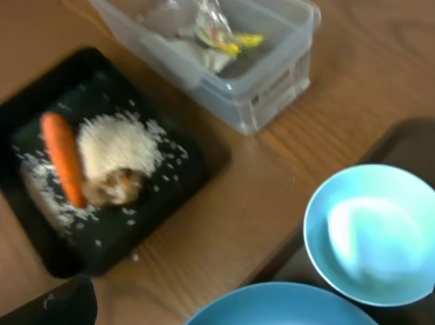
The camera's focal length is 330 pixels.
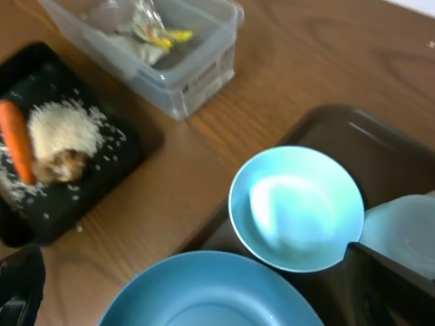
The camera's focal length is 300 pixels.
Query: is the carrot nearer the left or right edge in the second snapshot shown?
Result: left
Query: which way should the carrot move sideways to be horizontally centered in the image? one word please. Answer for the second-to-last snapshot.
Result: right
